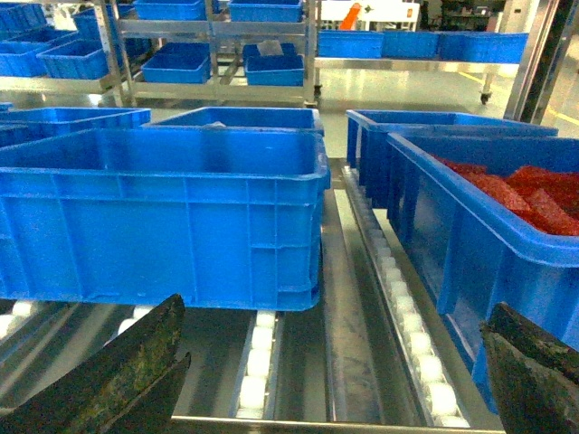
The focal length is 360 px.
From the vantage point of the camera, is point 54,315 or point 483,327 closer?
point 483,327

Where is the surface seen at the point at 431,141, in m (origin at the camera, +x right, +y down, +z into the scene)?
(0.248, -0.151, 0.661)

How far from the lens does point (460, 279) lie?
377mm

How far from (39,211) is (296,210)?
269mm

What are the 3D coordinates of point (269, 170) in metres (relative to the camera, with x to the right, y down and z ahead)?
(-0.050, -0.101, 0.681)

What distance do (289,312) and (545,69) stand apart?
85.4 centimetres

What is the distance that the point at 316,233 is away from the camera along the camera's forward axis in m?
0.392

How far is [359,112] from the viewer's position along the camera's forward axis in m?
1.002

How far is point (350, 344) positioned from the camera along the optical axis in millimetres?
413

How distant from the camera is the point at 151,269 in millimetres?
400

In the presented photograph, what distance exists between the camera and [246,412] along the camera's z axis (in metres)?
0.312

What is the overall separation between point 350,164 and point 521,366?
99.6 centimetres

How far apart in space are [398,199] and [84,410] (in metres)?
0.618

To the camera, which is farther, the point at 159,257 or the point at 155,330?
the point at 159,257

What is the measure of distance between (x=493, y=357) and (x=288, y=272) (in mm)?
304

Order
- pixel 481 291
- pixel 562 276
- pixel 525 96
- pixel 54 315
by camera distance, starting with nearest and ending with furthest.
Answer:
pixel 562 276 < pixel 481 291 < pixel 54 315 < pixel 525 96

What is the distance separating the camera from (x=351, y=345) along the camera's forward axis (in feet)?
1.350

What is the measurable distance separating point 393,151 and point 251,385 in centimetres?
46.8

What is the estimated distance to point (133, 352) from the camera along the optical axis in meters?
0.075

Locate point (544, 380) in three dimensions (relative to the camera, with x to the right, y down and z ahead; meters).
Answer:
(0.051, 0.032, 0.074)

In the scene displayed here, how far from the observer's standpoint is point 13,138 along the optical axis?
675mm

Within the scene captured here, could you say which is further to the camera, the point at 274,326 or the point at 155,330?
the point at 274,326

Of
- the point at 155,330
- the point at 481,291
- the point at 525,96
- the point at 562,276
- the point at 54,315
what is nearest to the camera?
the point at 155,330
